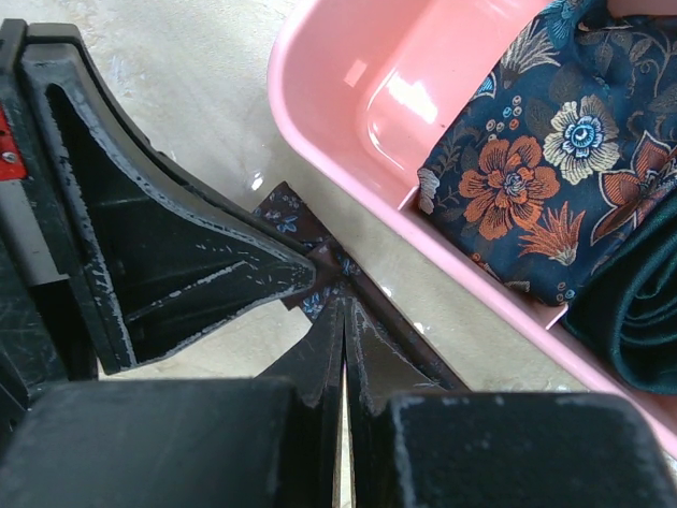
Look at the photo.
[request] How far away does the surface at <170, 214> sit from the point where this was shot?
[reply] 0.132 meters
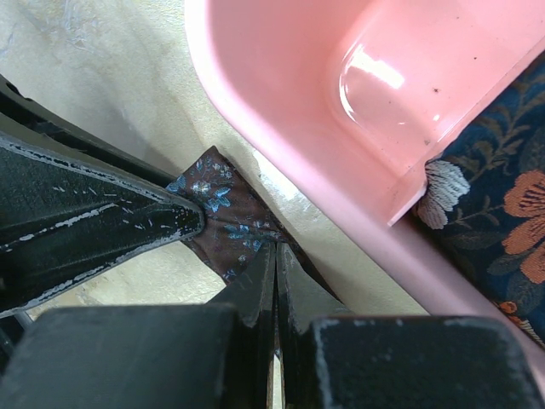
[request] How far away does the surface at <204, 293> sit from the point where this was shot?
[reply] 0.177 meters
